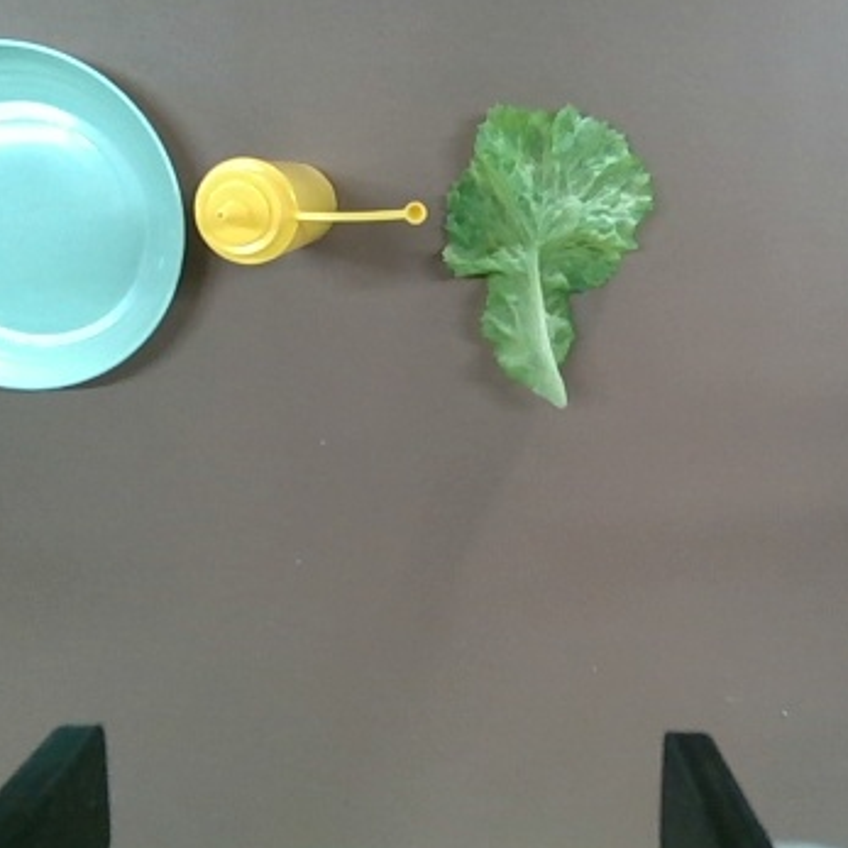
In the wrist image, what vertical offset does the leaf at pixel (546,230) have from the end effector's pointing axis? Answer in m.
=> up by 0.118 m
does the tool need to go right to center on the leaf at pixel (546,230)
=> yes
How far forward, along the gripper's axis, is the leaf at pixel (546,230) from the tips of the jaws? Answer in m.
=> 0.398 m
